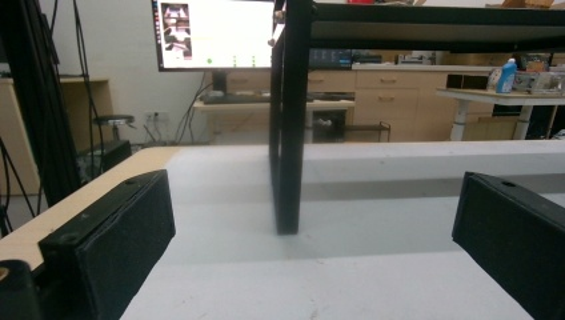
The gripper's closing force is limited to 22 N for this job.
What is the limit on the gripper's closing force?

The closing force is limited to 22 N.

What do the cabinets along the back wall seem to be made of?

They seem to be made of wood or a wood-look board.

Is pixel (60, 103) or pixel (147, 126) the nearer one?

Pixel (60, 103).

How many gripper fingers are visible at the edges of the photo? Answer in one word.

Two

Where along the depth axis is the spot at (289, 134), counting from the camera? A rough figure will do.

363 mm.

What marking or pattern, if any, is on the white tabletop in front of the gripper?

Broad grey shadow bands

